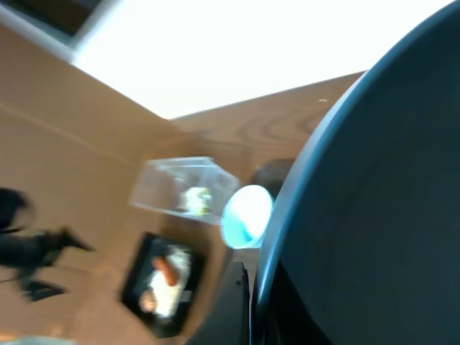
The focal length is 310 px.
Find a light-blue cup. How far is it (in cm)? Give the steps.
Pixel: (248, 207)
Endpoints: (235, 248), (255, 185)
Size in the image = sqrt((255 - 235)**2 + (248 - 185)**2) = 66 px
Actual size ~ 12.6 cm
Distance from the camera = focal length * actual size / size in the image = 310 * 12.6 / 66 = 59.2 cm
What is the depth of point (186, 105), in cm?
100.8
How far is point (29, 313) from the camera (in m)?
0.939
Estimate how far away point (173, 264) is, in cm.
74.4
